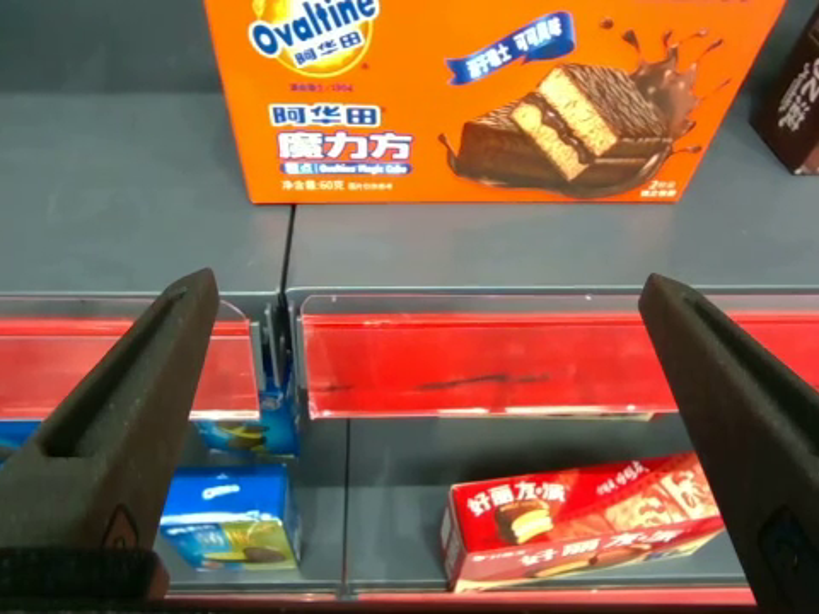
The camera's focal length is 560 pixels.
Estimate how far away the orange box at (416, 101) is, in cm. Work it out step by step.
Physical size ~ 17.6 cm
Endpoints: (229, 101), (731, 101)
Apparent size = 731 - 229 = 502 px
Depth = focal length * physical size / apparent size = 560 * 17.6 / 502 = 19.6 cm
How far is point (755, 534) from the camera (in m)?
0.08
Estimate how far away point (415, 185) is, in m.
0.22
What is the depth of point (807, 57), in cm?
23.1
